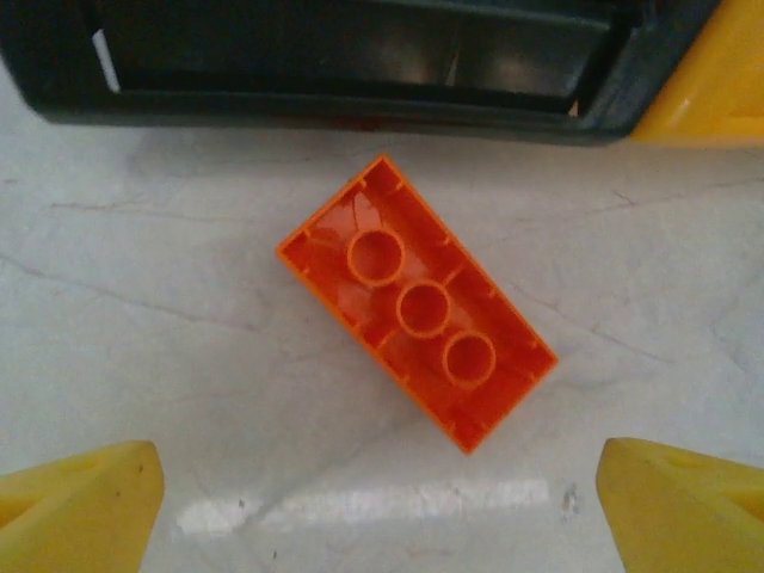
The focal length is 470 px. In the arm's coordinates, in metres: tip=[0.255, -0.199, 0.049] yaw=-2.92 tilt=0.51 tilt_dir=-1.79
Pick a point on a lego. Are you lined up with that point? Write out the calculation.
Lego: pixel (377, 257)
Going straight down, the gripper lands at: (349, 421)
Error right in the image ≈ 0.003 m
Error up in the image ≈ 0.042 m
Image right, in the arm's axes = (cos(yaw), sin(yaw)) = (cos(-2.92), sin(-2.92)) = (-0.976, -0.220)
Image up, in the arm's axes = (-sin(yaw), cos(yaw)) = (0.220, -0.976)
Move = error right * image right + error up * image up = 0.003 * (-0.976, -0.220) + 0.042 * (0.220, -0.976) = (0.006, -0.042) m
Goal = tip + move = (0.255, -0.199) + (0.006, -0.042) = (0.261, -0.241) m
Distance to move = sqrt(0.006^2 + (-0.042)^2) = 0.042 m
Lined up (within 0.02 m)? 0.042 >= 0.02, so no
